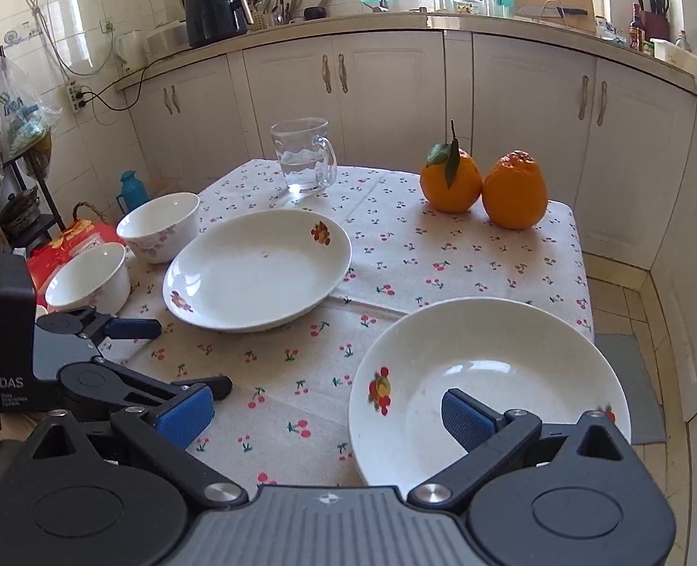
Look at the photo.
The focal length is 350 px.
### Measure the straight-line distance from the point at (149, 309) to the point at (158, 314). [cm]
That's roughly 1.7 centimetres.

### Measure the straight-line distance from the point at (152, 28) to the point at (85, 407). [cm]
That's roughly 206.7 centimetres.

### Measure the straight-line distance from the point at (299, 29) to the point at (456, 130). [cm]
That's roughly 62.2 centimetres.

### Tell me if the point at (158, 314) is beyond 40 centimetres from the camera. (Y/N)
N

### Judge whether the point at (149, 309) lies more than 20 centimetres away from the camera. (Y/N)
Y

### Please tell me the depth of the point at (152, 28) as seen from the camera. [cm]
The point at (152, 28) sits about 132.5 centimetres away.

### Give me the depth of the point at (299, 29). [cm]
Depth: 97.0 centimetres.

